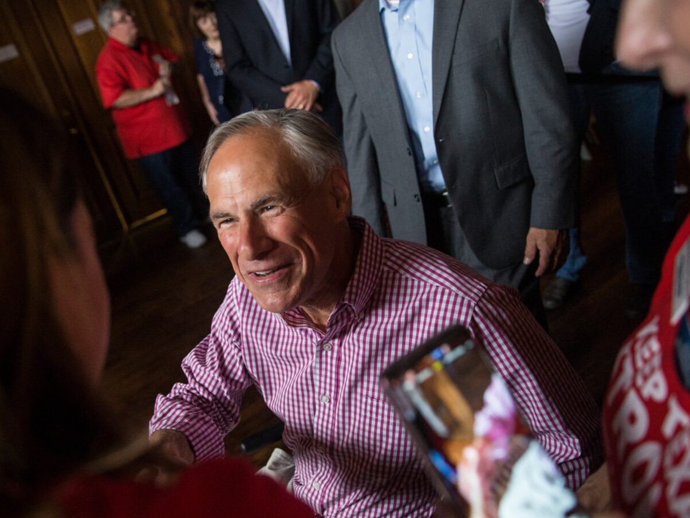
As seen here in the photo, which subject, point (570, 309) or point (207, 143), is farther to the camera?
point (570, 309)

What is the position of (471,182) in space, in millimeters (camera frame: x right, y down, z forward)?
(365, -221, 1683)

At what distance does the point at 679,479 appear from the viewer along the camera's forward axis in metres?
0.49

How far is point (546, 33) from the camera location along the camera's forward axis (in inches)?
59.1

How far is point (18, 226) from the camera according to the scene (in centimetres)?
46

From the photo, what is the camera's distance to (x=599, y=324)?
2413 mm

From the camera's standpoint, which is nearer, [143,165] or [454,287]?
[454,287]

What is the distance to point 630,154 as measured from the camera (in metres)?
2.09

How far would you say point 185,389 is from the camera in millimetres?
1333

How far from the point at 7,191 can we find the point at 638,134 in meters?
2.08

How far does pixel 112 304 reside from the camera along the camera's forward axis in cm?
392

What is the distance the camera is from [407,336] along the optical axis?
1.13 metres

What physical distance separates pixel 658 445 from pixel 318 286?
30.0 inches

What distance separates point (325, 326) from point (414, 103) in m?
0.79

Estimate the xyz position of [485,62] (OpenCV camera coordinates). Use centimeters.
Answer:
(37, -51, 153)

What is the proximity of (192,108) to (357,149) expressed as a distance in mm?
3655

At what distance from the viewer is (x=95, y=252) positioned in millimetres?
630

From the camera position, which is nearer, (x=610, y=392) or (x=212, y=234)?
(x=610, y=392)

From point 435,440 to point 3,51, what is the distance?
492cm

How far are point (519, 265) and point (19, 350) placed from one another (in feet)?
5.06

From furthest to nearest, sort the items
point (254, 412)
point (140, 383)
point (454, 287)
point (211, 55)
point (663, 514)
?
point (211, 55)
point (140, 383)
point (254, 412)
point (454, 287)
point (663, 514)

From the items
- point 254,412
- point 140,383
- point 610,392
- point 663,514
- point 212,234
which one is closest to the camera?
point 663,514

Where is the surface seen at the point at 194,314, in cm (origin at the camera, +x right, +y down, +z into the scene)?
(-90, 33, 347)
